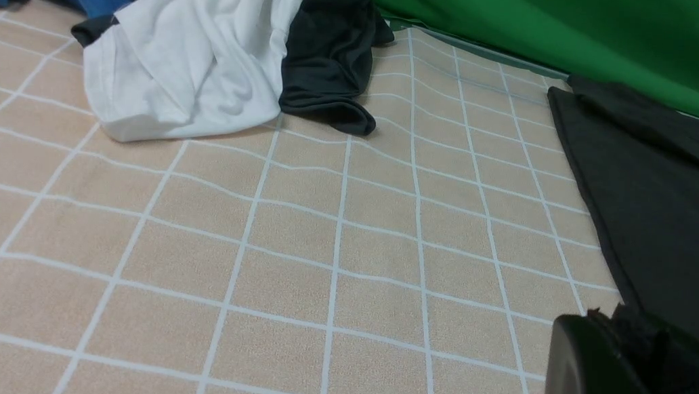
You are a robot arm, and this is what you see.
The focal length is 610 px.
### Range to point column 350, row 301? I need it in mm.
311

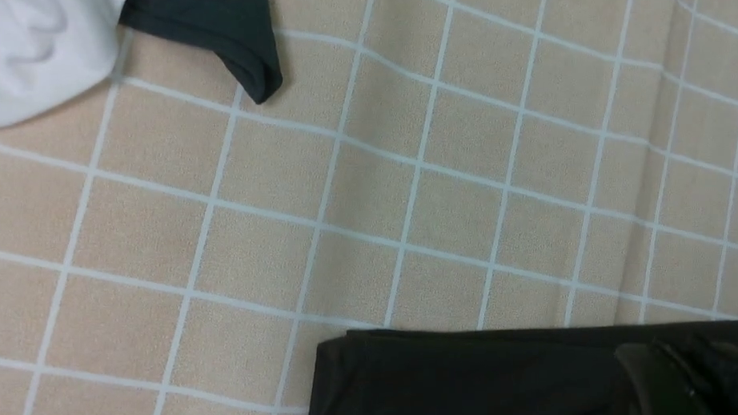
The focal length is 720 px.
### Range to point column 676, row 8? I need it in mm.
392

